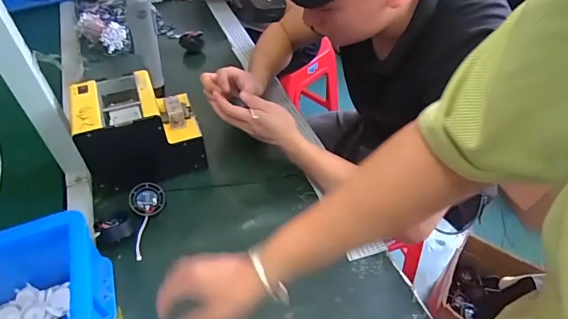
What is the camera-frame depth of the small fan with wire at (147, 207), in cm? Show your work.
Edges: (132, 188), (141, 260)
Actual size parallel to the image plane ≈ 11.4 cm
Apparent size = √((141 - 132)² + (260 - 188)²) = 73 px
Focal length ≈ 390 px
Depth = focal length × actual size / apparent size = 390 × 11.4 / 73 = 60.9 cm
